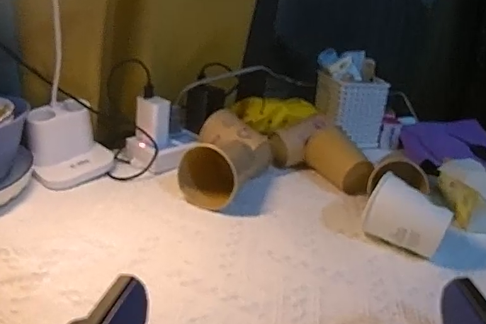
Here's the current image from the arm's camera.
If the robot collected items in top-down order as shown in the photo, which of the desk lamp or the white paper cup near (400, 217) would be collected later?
The white paper cup.

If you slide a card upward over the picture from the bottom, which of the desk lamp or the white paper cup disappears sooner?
The white paper cup.

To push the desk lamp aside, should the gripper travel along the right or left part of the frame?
Left.

